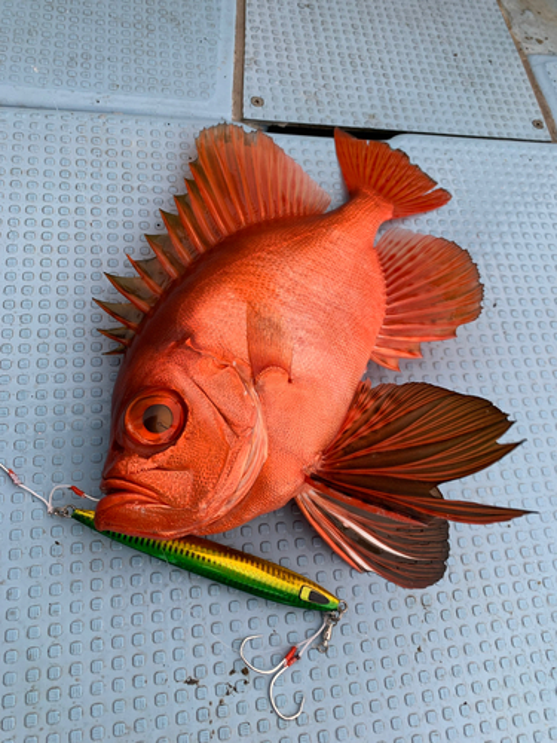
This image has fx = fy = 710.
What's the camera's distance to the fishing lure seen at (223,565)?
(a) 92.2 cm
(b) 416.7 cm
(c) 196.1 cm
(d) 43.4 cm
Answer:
(d)
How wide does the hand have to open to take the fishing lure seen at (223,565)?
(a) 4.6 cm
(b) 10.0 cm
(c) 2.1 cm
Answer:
(c)
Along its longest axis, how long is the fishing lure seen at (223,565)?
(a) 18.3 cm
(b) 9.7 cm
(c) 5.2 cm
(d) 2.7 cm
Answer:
(a)
